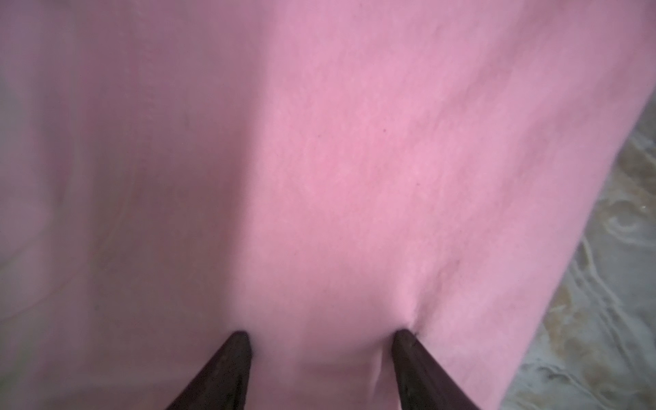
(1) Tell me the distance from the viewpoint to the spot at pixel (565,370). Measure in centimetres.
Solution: 10.0
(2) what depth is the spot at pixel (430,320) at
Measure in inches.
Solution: 3.5
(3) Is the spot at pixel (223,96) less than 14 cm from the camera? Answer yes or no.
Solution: yes
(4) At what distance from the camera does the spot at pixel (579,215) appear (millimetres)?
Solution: 83
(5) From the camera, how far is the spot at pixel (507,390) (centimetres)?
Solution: 10.1
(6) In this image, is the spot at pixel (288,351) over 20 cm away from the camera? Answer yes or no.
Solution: no
